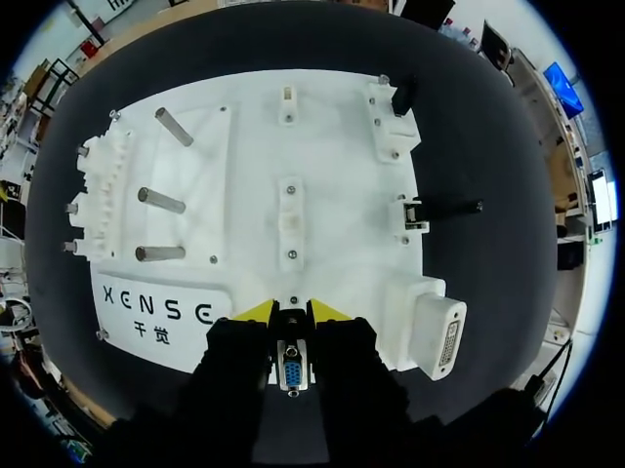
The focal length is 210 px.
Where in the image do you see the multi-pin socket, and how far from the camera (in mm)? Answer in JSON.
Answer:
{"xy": [439, 339], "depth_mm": 72}

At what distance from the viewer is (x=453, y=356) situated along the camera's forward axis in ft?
0.229

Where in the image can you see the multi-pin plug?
(291, 370)

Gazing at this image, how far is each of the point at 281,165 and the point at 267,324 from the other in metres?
0.099

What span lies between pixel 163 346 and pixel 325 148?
0.198 meters

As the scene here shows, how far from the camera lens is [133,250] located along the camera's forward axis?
0.124 metres

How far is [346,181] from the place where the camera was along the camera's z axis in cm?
13.3

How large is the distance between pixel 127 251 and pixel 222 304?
0.313ft

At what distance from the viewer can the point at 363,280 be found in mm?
127

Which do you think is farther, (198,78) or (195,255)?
(198,78)

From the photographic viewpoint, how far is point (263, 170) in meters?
0.132

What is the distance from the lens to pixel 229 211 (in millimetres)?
129

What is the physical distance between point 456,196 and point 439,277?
0.238 ft

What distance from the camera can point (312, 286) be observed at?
126 millimetres

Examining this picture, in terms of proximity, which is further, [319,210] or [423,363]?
[319,210]

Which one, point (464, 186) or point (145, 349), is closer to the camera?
point (145, 349)

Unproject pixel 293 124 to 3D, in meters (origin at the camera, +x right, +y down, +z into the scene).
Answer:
(-0.006, -0.075, 0.136)

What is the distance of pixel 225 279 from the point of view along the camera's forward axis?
0.412ft

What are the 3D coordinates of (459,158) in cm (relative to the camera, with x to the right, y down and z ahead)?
(15.2, -6.7, 14.7)
